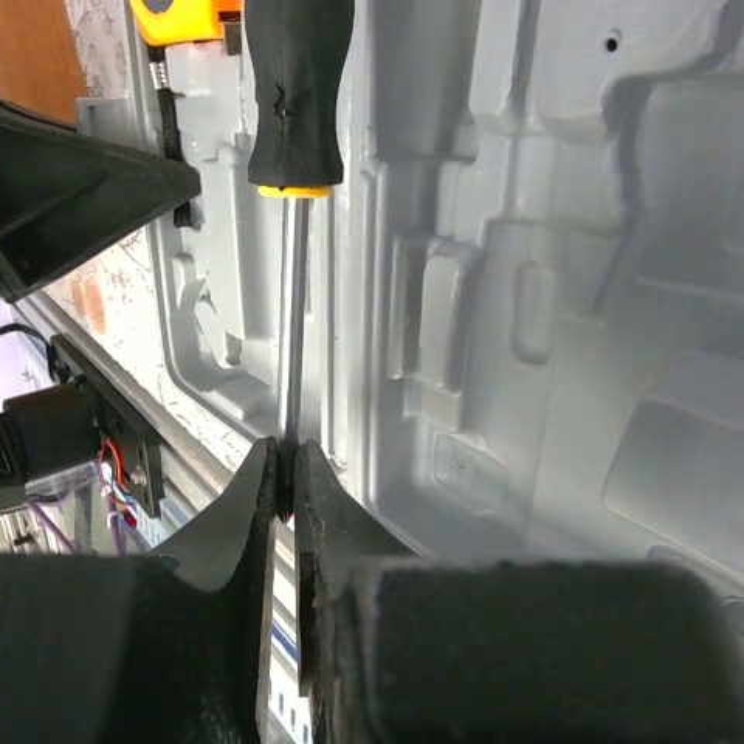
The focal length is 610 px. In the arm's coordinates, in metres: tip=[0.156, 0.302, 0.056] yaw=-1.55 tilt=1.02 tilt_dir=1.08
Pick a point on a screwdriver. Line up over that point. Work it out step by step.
Screwdriver: pixel (296, 37)
Going straight down, the gripper lands at: (378, 420)
Error right in the image ≈ 0.009 m (as if seen from straight overhead; perspective puts the point's pixel left of the landing spot)
Error up in the image ≈ 0.090 m
Image right, in the arm's axes = (cos(yaw), sin(yaw)) = (cos(-1.55), sin(-1.55)) = (0.021, -1.000)
Image up, in the arm's axes = (-sin(yaw), cos(yaw)) = (1.000, 0.021)
Move = error right × image right + error up × image up = 0.009 × (0.021, -1.000) + 0.090 × (1.000, 0.021) = (0.090, -0.007) m
New position = tip + move = (0.156, 0.302) + (0.090, -0.007) = (0.246, 0.295) m
Length of the move = √(0.090² + (-0.007)²) = 0.090 m
Already lined up (within 0.02 m)? 0.090 ≥ 0.02, so no
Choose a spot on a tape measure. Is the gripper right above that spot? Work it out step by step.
Tape measure: pixel (169, 22)
Going straight down, the gripper lands at: (378, 420)
Error right in the image ≈ -0.098 m
Error up in the image ≈ 0.102 m
Image right, in the arm's axes = (cos(yaw), sin(yaw)) = (cos(-1.55), sin(-1.55)) = (0.021, -1.000)
Image up, in the arm's axes = (-sin(yaw), cos(yaw)) = (1.000, 0.021)
Move = error right × image right + error up × image up = -0.098 × (0.021, -1.000) + 0.102 × (1.000, 0.021) = (0.100, 0.100) m
New position = tip + move = (0.156, 0.302) + (0.100, 0.100) = (0.256, 0.402) m
Length of the move = √(0.100² + 0.100²) = 0.141 m
Lined up (within 0.02 m)? 0.141 ≥ 0.02, so no
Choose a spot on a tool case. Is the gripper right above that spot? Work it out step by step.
Tool case: pixel (541, 380)
Going straight down, the gripper lands at: (378, 420)
Error right in the image ≈ 0.036 m
Error up in the image ≈ 0.023 m
Image right, in the arm's axes = (cos(yaw), sin(yaw)) = (cos(-1.55), sin(-1.55)) = (0.021, -1.000)
Image up, in the arm's axes = (-sin(yaw), cos(yaw)) = (1.000, 0.021)
Move = error right × image right + error up × image up = 0.036 × (0.021, -1.000) + 0.023 × (1.000, 0.021) = (0.024, -0.036) m
New position = tip + move = (0.156, 0.302) + (0.024, -0.036) = (0.180, 0.266) m
Length of the move = √(0.024² + (-0.036)²) = 0.043 m
Lined up (within 0.02 m)? 0.043 ≥ 0.02, so no
